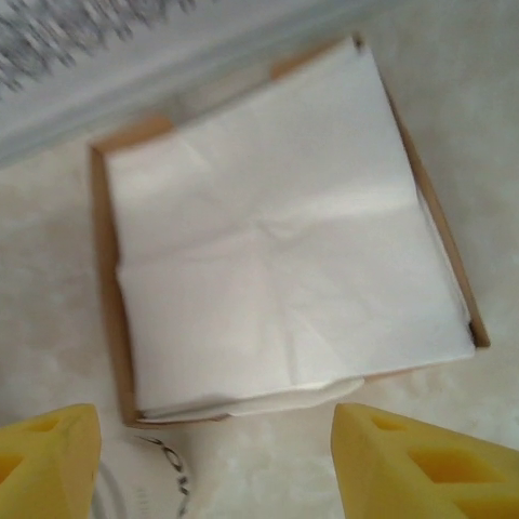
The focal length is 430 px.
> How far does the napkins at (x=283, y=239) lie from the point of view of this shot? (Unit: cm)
Maybe 26.6 centimeters.
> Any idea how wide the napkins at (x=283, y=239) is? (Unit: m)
0.198 meters, roughly.
